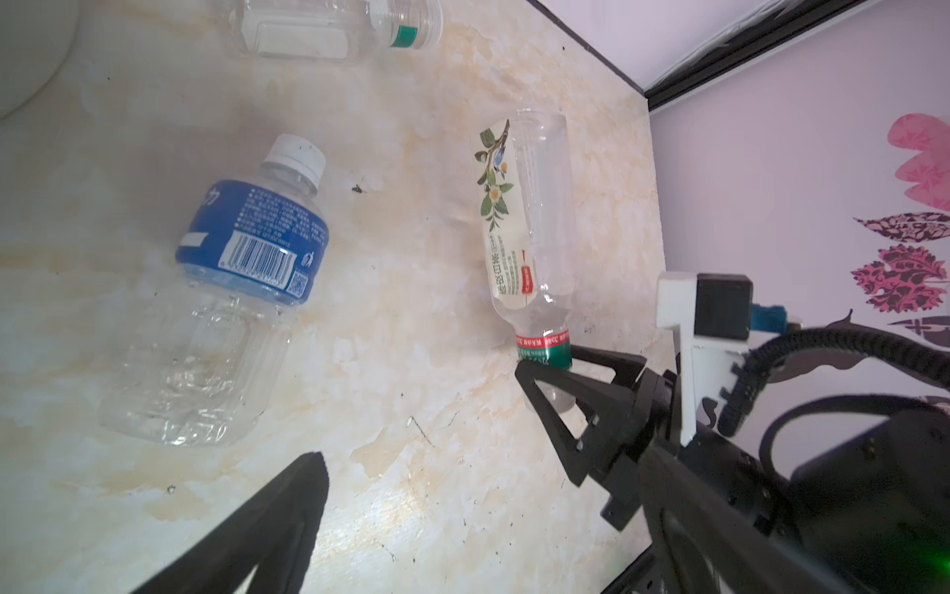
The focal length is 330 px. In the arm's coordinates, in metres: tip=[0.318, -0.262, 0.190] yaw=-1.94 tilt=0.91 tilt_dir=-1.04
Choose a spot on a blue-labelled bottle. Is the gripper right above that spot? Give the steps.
Blue-labelled bottle: pixel (213, 335)
Going straight down, the gripper lands at: (316, 404)
Error right in the picture ≈ -0.062 m
Error up in the picture ≈ 0.042 m
Picture right, in the arm's axes = (cos(yaw), sin(yaw)) = (cos(-1.94), sin(-1.94)) = (-0.361, -0.933)
Picture up, in the arm's axes = (-sin(yaw), cos(yaw)) = (0.933, -0.361)
Move = error right × picture right + error up × picture up = -0.062 × (-0.361, -0.933) + 0.042 × (0.933, -0.361) = (0.062, 0.043) m
Target = tip + move = (0.318, -0.262) + (0.062, 0.043) = (0.380, -0.219) m
Distance to move = √(0.062² + 0.043²) = 0.075 m
Lined up (within 0.02 m)? 0.075 ≥ 0.02, so no
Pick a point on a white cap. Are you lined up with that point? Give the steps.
White cap: pixel (295, 153)
Going straight down, the gripper lands at: (316, 404)
Error right in the picture ≈ -0.036 m
Error up in the picture ≈ 0.141 m
Picture right, in the arm's axes = (cos(yaw), sin(yaw)) = (cos(-1.94), sin(-1.94)) = (-0.361, -0.933)
Picture up, in the arm's axes = (-sin(yaw), cos(yaw)) = (0.933, -0.361)
Move = error right × picture right + error up × picture up = -0.036 × (-0.361, -0.933) + 0.141 × (0.933, -0.361) = (0.145, -0.017) m
Target = tip + move = (0.318, -0.262) + (0.145, -0.017) = (0.463, -0.279) m
Distance to move = √(0.145² + (-0.017)²) = 0.146 m
Lined up (within 0.02 m)? 0.146 ≥ 0.02, so no
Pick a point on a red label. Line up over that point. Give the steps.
Red label: pixel (549, 341)
Going straight down, the gripper lands at: (316, 404)
Error right in the picture ≈ 0.128 m
Error up in the picture ≈ 0.040 m
Picture right, in the arm's axes = (cos(yaw), sin(yaw)) = (cos(-1.94), sin(-1.94)) = (-0.361, -0.933)
Picture up, in the arm's axes = (-sin(yaw), cos(yaw)) = (0.933, -0.361)
Move = error right × picture right + error up × picture up = 0.128 × (-0.361, -0.933) + 0.040 × (0.933, -0.361) = (-0.009, -0.134) m
Target = tip + move = (0.318, -0.262) + (-0.009, -0.134) = (0.309, -0.396) m
Distance to move = √((-0.009)² + (-0.134)²) = 0.134 m
Lined up to begin with (within 0.02 m)? 0.134 ≥ 0.02, so no
